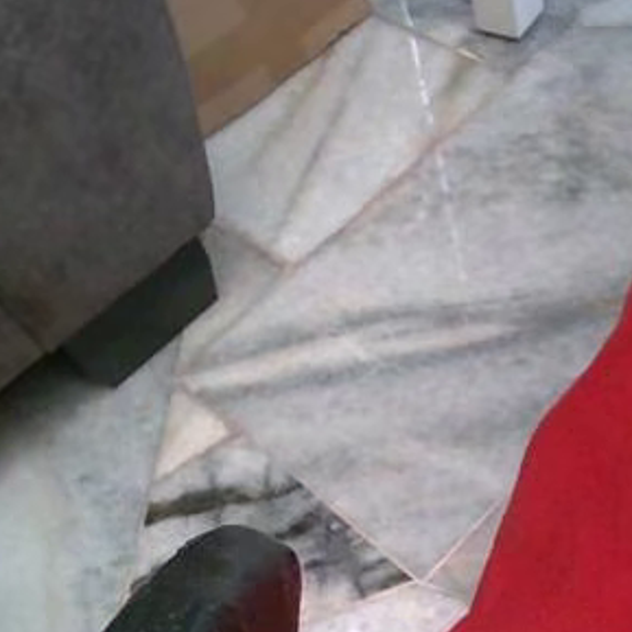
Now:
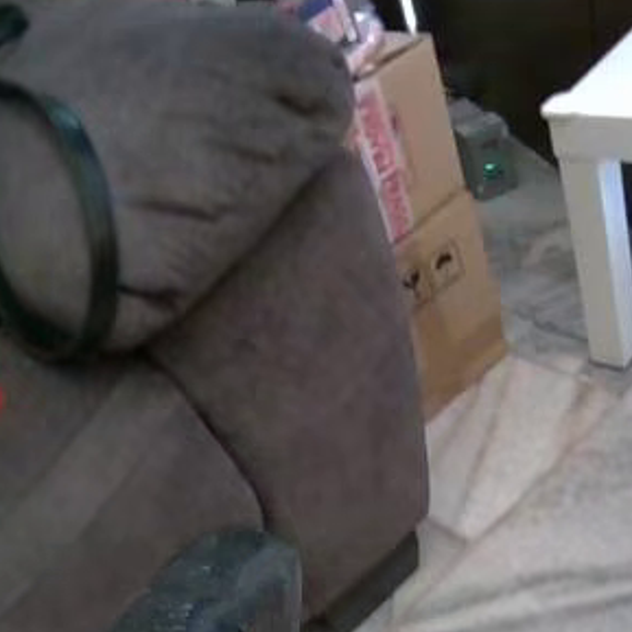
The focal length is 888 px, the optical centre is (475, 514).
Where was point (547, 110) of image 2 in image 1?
out of view
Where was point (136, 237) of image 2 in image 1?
out of view
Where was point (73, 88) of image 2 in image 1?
out of view
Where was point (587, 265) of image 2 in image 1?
out of view
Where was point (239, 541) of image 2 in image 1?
on the gripper
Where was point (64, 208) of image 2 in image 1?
out of view
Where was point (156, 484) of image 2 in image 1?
out of view
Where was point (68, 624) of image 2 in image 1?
out of view
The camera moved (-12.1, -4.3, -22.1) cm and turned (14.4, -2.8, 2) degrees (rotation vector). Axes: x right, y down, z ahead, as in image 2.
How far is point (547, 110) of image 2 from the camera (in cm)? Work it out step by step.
Match in image 1: out of view, so can't triangulate
Depth ≈ 93.4 cm
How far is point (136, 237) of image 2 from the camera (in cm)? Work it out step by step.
Match in image 1: out of view, so can't triangulate
Depth ≈ 56.9 cm
